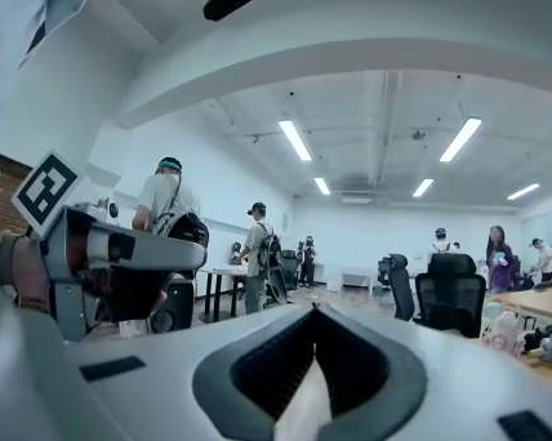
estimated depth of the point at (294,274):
360 cm
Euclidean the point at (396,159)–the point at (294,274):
358 cm
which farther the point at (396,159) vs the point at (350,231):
the point at (350,231)
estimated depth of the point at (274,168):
488 cm
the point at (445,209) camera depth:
423 cm
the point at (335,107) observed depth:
269 cm
